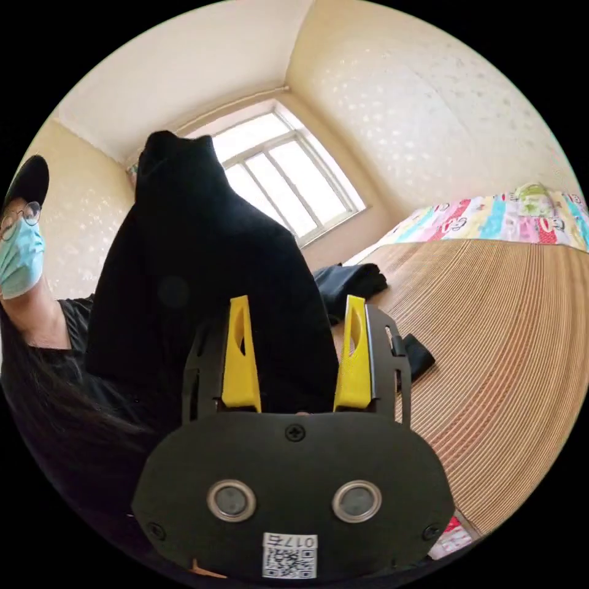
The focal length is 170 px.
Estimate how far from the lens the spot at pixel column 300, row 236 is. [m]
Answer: Looks like 2.00 m.
